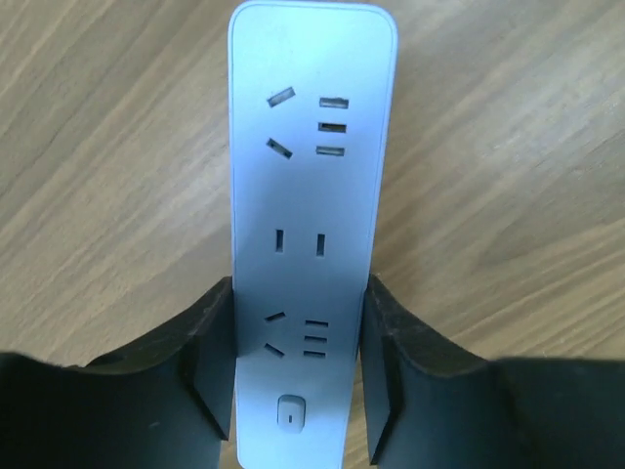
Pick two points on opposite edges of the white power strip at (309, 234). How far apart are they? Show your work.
Actual span ≈ 4.2 cm
Endpoints: (232, 234), (373, 234)
Apparent span = 373 - 232 = 141 px
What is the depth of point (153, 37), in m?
0.124
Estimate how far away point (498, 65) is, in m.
0.118
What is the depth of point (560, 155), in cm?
12.6
